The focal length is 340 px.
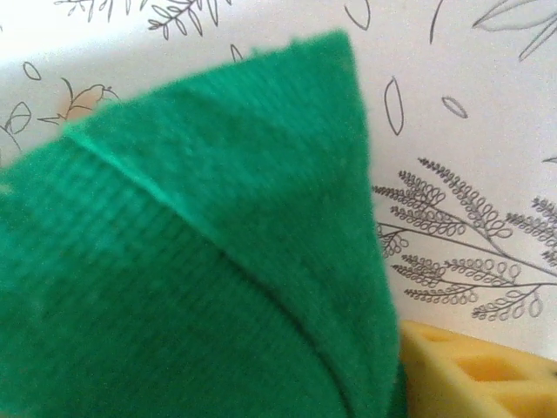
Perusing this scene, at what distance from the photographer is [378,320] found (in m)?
0.081

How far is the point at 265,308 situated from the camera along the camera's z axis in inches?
2.53

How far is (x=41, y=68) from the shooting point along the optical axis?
0.308 feet

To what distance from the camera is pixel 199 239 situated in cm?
6.1

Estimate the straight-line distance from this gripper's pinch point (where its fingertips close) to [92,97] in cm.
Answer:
8.5

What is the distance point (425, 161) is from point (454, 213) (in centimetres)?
1.5

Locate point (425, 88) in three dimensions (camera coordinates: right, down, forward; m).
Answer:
(0.034, -0.028, 0.079)

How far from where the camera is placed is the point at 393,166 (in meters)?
0.085

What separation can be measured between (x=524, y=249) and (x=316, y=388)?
6.2 cm

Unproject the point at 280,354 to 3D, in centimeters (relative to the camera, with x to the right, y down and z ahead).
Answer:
(0.0, 2.7, 6.3)

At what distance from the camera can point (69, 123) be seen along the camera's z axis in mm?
96

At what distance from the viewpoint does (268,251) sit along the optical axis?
67 mm

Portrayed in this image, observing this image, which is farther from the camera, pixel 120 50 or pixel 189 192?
pixel 120 50

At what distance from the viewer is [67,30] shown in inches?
3.55

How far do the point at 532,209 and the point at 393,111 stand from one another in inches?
1.62

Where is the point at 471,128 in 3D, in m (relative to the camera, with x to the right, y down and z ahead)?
(0.045, -0.019, 0.080)

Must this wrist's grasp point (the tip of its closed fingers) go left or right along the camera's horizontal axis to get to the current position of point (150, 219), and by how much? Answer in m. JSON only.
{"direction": "left", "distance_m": 0.024}

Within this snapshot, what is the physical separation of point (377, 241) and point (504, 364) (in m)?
0.037

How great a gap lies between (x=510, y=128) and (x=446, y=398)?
61mm

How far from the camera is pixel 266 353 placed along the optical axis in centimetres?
6.2

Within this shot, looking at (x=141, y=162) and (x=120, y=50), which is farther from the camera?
(x=120, y=50)

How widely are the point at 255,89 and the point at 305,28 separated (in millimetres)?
21

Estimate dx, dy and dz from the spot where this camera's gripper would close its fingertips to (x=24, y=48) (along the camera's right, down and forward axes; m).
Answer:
(-0.072, -0.080, 0.000)
